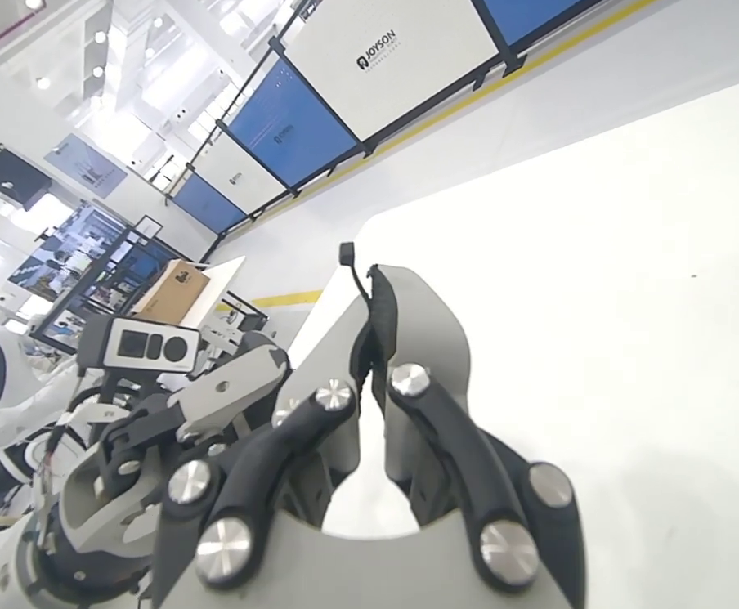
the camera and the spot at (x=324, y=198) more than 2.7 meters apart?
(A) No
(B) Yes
B
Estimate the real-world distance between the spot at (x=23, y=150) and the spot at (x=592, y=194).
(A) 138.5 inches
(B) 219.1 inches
B
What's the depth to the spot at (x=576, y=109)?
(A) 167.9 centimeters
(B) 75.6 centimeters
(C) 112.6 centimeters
A
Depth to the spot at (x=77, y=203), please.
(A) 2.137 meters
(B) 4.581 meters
B
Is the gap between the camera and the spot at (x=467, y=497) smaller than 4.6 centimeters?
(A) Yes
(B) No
B
